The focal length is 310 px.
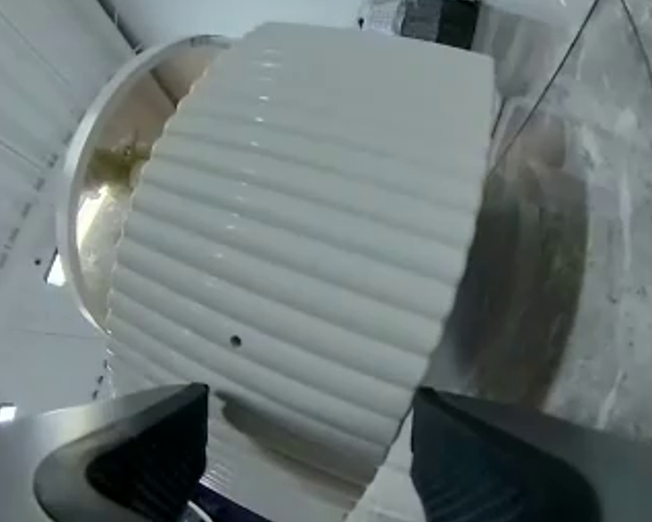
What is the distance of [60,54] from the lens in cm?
166.3

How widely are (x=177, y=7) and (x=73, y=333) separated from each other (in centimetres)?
334.9

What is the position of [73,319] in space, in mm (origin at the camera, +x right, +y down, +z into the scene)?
(-2703, 670, 2739)

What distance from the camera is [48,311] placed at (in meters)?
2.409

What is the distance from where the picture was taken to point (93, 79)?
2044 millimetres

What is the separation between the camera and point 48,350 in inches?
98.26

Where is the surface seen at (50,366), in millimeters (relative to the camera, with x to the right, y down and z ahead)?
(-2923, 1186, 2559)

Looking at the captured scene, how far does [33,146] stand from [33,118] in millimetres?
234

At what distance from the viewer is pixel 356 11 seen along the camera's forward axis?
4.776 ft

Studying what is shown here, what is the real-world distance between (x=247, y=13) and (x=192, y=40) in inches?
75.17

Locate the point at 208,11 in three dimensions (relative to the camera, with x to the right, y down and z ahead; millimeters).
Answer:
(-810, -1745, 1698)

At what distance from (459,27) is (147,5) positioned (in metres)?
2.311

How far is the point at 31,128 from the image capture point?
172.4 cm

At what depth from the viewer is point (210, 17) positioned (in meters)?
1.755

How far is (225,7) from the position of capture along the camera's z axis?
64.59 inches

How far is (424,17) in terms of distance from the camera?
3.041 feet

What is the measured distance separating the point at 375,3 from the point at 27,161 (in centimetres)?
272.2
